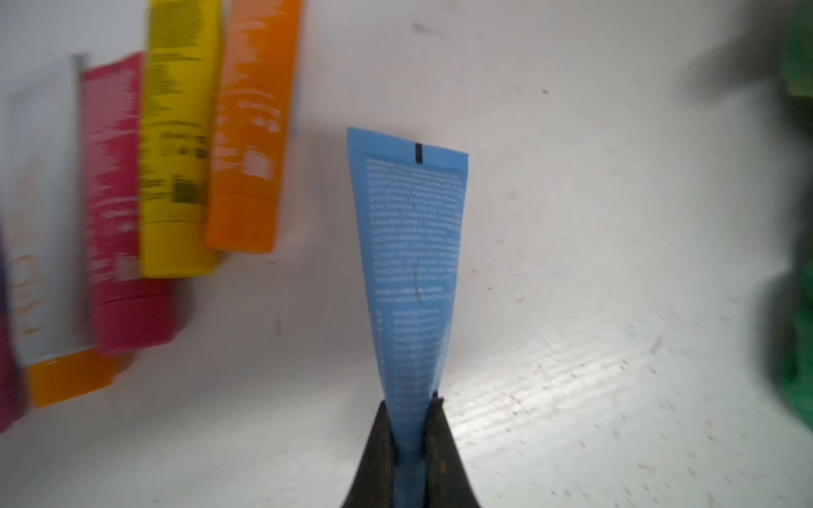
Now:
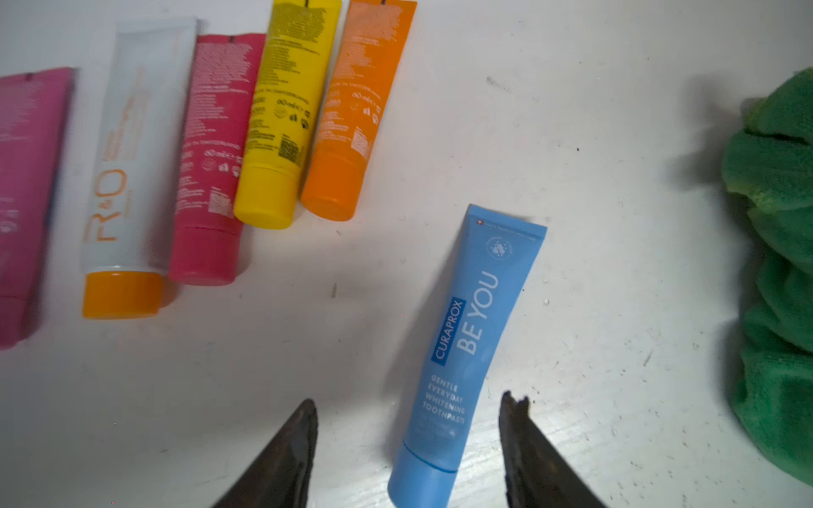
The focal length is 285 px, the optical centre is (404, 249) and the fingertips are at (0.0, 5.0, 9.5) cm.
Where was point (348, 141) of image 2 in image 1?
[239, 167]
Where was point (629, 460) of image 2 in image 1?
[637, 463]
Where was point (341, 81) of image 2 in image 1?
[225, 90]
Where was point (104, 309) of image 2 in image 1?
[54, 395]
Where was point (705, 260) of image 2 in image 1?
[743, 198]
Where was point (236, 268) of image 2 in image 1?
[174, 324]
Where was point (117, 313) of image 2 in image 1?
[69, 394]
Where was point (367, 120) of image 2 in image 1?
[262, 132]
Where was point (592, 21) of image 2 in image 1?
out of view
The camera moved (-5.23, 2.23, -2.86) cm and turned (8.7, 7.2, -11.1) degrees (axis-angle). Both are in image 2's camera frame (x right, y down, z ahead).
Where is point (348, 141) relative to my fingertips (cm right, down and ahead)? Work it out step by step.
Same point in image 1: (239, 167)
Lens distortion: small
With the camera's turn undone = (239, 167) rotated by (-8.7, -7.2, 11.1) degrees = (212, 173)
Parallax in x = 212 − 348 = -136 px
Pixels from centre = 212 − 404 = -192 px
Depth = (focal length × move right − pixels from centre × move ahead) / parallax = (285 × (-5.23) − (-192) × (-2.86)) / (-136) = (-1490.55 − 549.12) / (-136) = -2039.67 / (-136) = 15.0 cm
Right of the camera ≈ -3.0 cm
Down from the camera ≈ -5.3 cm
From the fingertips = (right, down, depth) − fingertips = (-3.0, -5.3, 15.0) − (0.0, 5.0, 9.5) = (-3.0, -10.3, 5.5) cm
Between the fingers? no
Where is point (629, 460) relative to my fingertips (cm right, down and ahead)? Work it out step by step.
Same point in image 1: (637, 463)
Lens distortion: small
With the camera's turn undone = (637, 463) rotated by (-8.7, -7.2, 11.1) degrees = (560, 559)
Parallax in y = 559 − 460 = 99 px
Pixels from centre = 559 − 249 = 310 px
Depth = (focal length × move down − pixels from centre × move ahead) / parallax = (285 × 2.23 − 310 × (-2.86)) / 99 = (635.55 − (-886.6)) / 99 = 1522.15 / 99 = 15.4 cm
Right of the camera ≈ 12.2 cm
Down from the camera ≈ 10.8 cm
From the fingertips = (right, down, depth) − fingertips = (12.2, 10.8, 15.4) − (0.0, 5.0, 9.5) = (12.2, 5.8, 5.9) cm
Between the fingers? no
